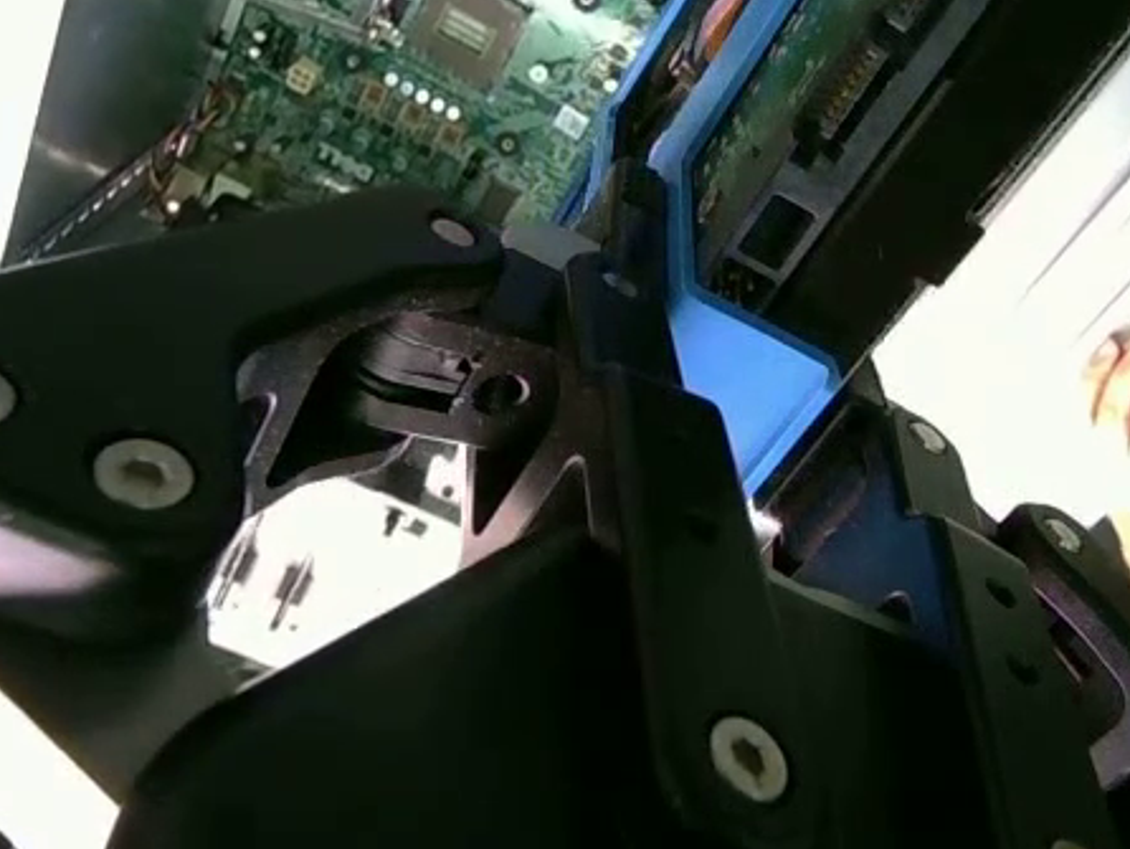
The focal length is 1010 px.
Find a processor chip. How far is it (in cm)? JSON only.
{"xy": [467, 26], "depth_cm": 42.2}
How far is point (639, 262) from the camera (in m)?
0.129
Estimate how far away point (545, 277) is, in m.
0.122
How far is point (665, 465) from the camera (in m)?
0.087
